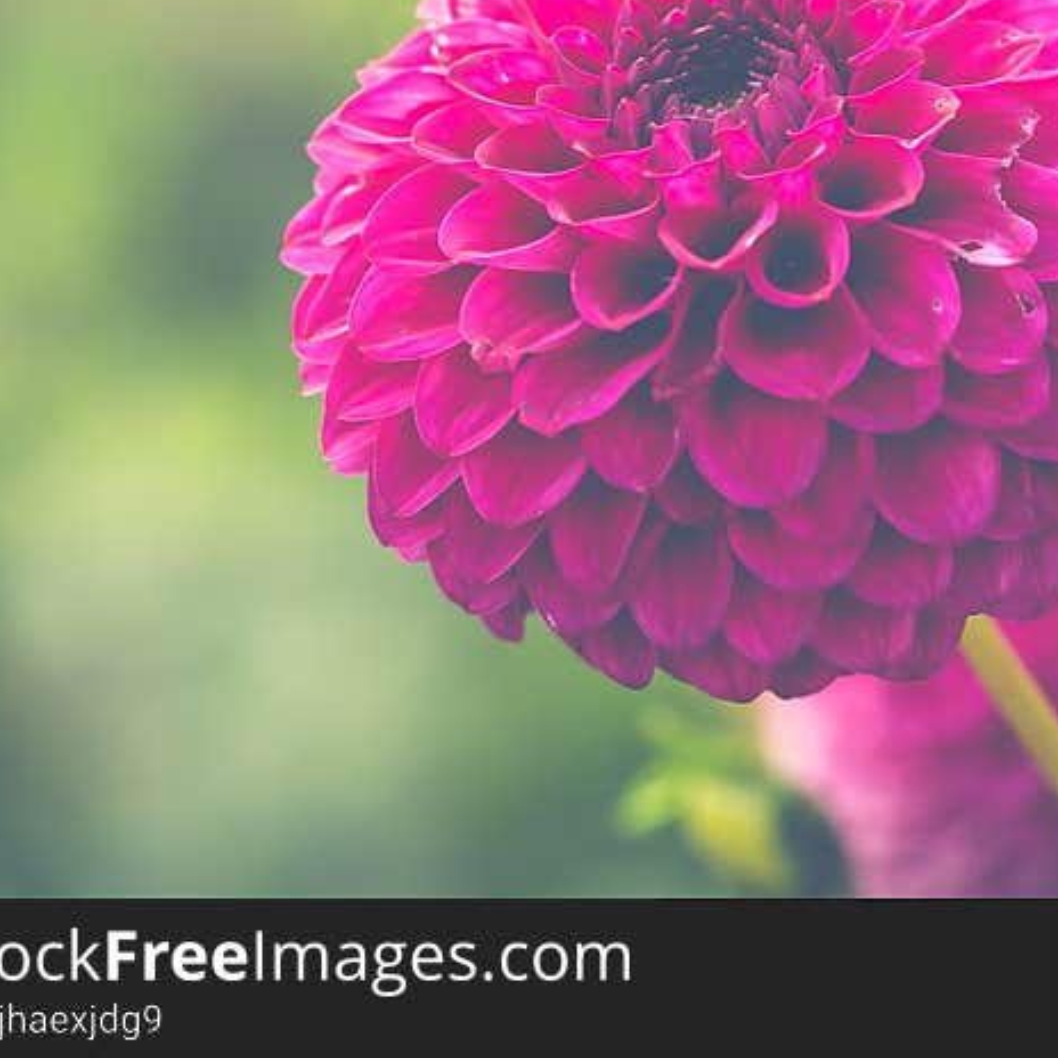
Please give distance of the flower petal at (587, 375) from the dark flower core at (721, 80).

2.2 centimetres or so.

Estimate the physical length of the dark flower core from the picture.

I'd guess 1.3 centimetres.

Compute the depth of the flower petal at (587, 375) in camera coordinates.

Around 16.5 centimetres.

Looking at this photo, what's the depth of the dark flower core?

17.8 centimetres from the camera.

